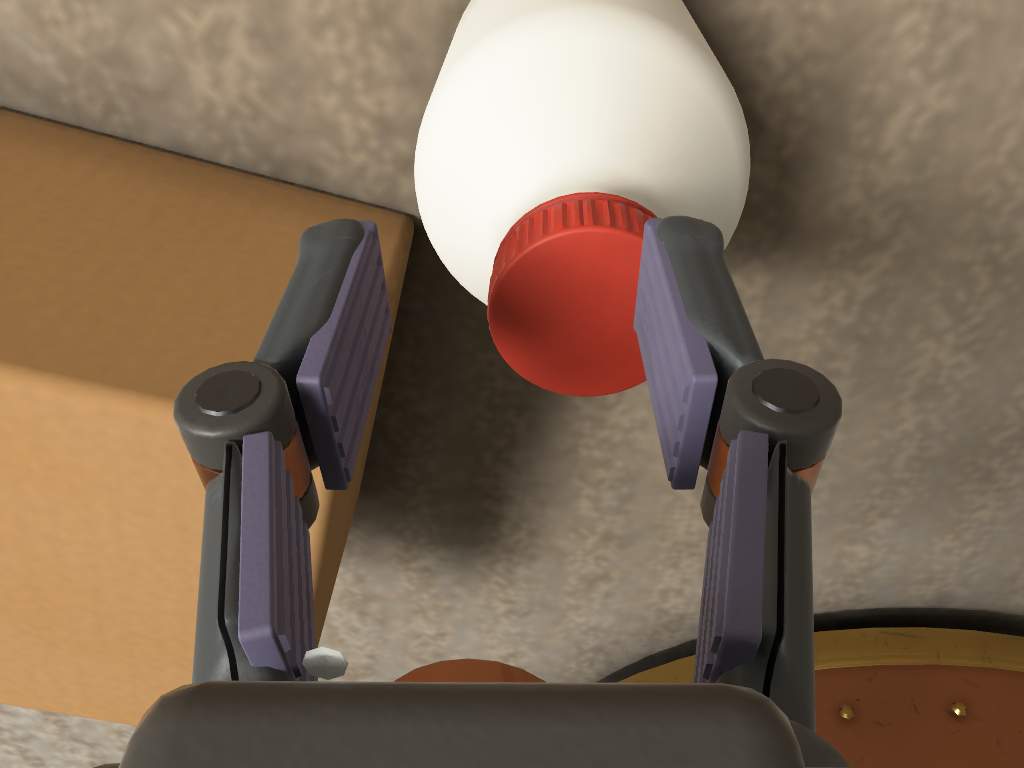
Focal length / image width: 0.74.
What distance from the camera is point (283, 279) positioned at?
0.29 m

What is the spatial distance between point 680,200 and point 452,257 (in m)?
0.07

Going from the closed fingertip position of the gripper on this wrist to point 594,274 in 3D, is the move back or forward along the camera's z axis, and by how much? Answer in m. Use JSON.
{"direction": "forward", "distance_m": 0.029}

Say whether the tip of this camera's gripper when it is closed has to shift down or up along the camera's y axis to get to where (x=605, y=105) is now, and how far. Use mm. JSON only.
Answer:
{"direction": "up", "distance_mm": 57}

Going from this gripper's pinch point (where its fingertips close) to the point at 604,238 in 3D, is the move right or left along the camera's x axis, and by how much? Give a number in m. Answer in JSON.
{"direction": "right", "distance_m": 0.020}

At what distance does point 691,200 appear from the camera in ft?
0.65

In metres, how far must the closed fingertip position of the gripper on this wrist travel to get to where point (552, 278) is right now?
0.03

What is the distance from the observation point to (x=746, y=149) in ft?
0.70

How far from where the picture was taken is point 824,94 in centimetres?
31.4

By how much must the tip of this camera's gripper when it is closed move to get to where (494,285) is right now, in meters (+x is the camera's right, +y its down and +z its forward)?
(-0.004, -0.010, 0.033)

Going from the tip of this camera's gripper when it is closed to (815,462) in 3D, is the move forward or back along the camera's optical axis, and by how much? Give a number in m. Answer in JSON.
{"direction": "back", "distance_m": 0.035}

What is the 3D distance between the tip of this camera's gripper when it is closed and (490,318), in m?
0.04

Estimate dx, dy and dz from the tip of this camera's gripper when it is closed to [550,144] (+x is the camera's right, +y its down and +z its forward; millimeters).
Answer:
(10, -47, 52)

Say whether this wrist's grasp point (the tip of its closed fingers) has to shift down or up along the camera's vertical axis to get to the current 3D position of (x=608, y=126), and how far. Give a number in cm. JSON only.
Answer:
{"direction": "up", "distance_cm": 5.1}

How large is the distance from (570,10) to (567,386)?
0.10m

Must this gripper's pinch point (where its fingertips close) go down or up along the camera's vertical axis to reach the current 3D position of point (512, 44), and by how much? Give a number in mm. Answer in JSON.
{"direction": "up", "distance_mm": 75}

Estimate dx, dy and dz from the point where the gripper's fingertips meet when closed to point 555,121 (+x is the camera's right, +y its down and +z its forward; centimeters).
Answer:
(1.1, -5.3, 5.3)

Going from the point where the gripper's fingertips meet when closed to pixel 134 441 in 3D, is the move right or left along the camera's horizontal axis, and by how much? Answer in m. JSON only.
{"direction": "left", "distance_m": 0.113}

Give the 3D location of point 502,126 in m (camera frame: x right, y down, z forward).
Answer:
(-0.002, -0.066, 0.195)

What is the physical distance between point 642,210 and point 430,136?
7.2cm
